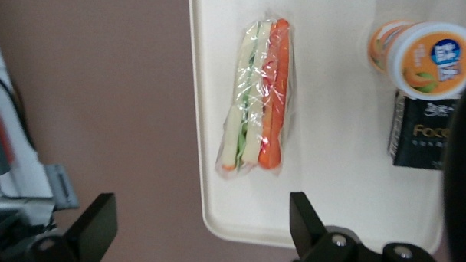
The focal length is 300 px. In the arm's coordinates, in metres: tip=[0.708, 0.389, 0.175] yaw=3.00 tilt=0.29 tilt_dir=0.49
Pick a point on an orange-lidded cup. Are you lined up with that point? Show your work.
Orange-lidded cup: at (428, 58)
Going straight down, the gripper lands at: (241, 121)
Gap right in the picture ≈ 0.131 m
Gap up in the picture ≈ 0.058 m
Picture right, in the arm's axes = (cos(yaw), sin(yaw)) = (cos(3.00), sin(3.00)) = (-0.990, 0.141)
Picture up, in the arm's axes = (-sin(yaw), cos(yaw)) = (-0.141, -0.990)
Move = gap right × picture right + gap up × picture up = 0.131 × (-0.990, 0.141) + 0.058 × (-0.141, -0.990) = (-0.138, -0.039) m
Target = tip + move = (0.708, 0.389) + (-0.138, -0.039) = (0.570, 0.350) m
Distance to move = √((-0.138)² + (-0.039)²) = 0.143 m
Lined up (within 0.02 m)? 0.143 ≥ 0.02, so no
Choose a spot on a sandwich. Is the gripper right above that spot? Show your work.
Sandwich: at (258, 98)
Going straight down, the gripper lands at: (241, 121)
Gap right in the picture ≈ 0.014 m
Gap up in the picture ≈ 0.017 m
Picture right, in the arm's axes = (cos(yaw), sin(yaw)) = (cos(3.00), sin(3.00)) = (-0.990, 0.141)
Picture up, in the arm's axes = (-sin(yaw), cos(yaw)) = (-0.141, -0.990)
Move = gap right × picture right + gap up × picture up = 0.014 × (-0.990, 0.141) + 0.017 × (-0.141, -0.990) = (-0.016, -0.015) m
Target = tip + move = (0.708, 0.389) + (-0.016, -0.015) = (0.692, 0.374) m
Distance to move = √((-0.016)² + (-0.015)²) = 0.022 m
Lined up (within 0.02 m)? 0.022 ≥ 0.02, so no
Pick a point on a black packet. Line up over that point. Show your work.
Black packet: at (424, 132)
Going straight down, the gripper lands at: (241, 121)
Gap right in the picture ≈ 0.160 m
Gap up in the picture ≈ -0.020 m
Picture right, in the arm's axes = (cos(yaw), sin(yaw)) = (cos(3.00), sin(3.00)) = (-0.990, 0.141)
Picture up, in the arm's axes = (-sin(yaw), cos(yaw)) = (-0.141, -0.990)
Move = gap right × picture right + gap up × picture up = 0.160 × (-0.990, 0.141) + (-0.020) × (-0.141, -0.990) = (-0.156, 0.042) m
Target = tip + move = (0.708, 0.389) + (-0.156, 0.042) = (0.552, 0.431) m
Distance to move = √((-0.156)² + 0.042²) = 0.162 m
Lined up already (within 0.02 m)? 0.162 ≥ 0.02, so no
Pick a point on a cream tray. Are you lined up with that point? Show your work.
Cream tray: at (336, 1)
Going straight down, the gripper lands at: (241, 121)
Gap right in the picture ≈ 0.077 m
Gap up in the picture ≈ 0.096 m
Picture right, in the arm's axes = (cos(yaw), sin(yaw)) = (cos(3.00), sin(3.00)) = (-0.990, 0.141)
Picture up, in the arm's axes = (-sin(yaw), cos(yaw)) = (-0.141, -0.990)
Move = gap right × picture right + gap up × picture up = 0.077 × (-0.990, 0.141) + 0.096 × (-0.141, -0.990) = (-0.090, -0.084) m
Target = tip + move = (0.708, 0.389) + (-0.090, -0.084) = (0.618, 0.305) m
Distance to move = √((-0.090)² + (-0.084)²) = 0.123 m
Lined up (within 0.02 m)? 0.123 ≥ 0.02, so no
